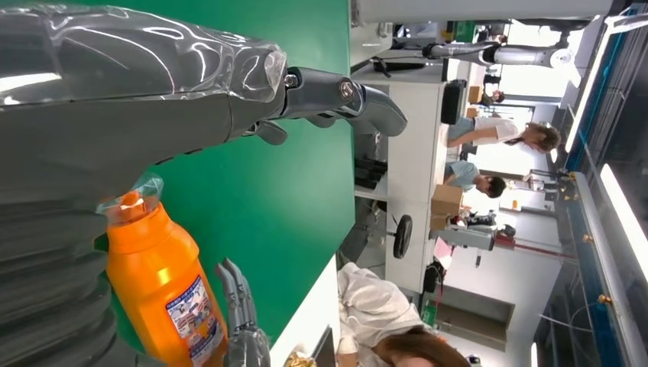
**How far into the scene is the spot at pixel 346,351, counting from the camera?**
103.2 centimetres

